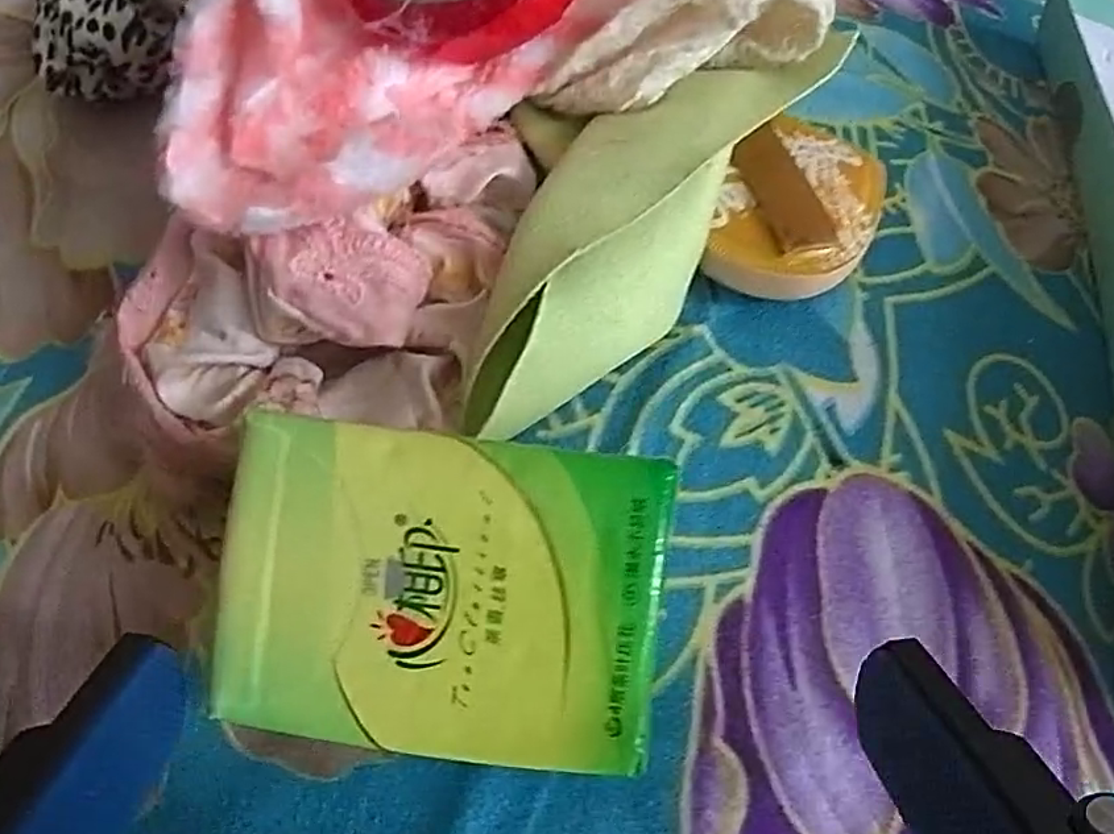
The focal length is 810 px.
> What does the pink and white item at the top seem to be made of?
Fluffy, fur-like fabric
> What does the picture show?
A green tissue pack lies on a colourful floral cloth between two gripper fingers, near a pile of pink, white and green fabric items and an orange-topped container.
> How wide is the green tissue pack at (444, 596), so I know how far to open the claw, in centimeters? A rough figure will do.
6
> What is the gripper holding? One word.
Nothing
